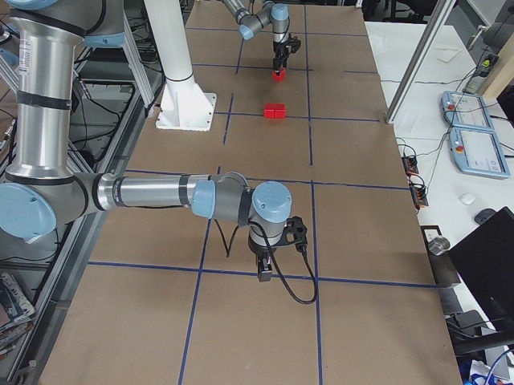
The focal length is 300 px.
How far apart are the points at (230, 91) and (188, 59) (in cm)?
37.9
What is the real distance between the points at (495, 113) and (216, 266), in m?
1.73
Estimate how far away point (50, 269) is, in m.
1.77
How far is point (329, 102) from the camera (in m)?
1.53
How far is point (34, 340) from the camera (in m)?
1.61
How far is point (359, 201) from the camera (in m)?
1.19
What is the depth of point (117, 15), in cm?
65.7
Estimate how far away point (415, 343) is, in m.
0.89
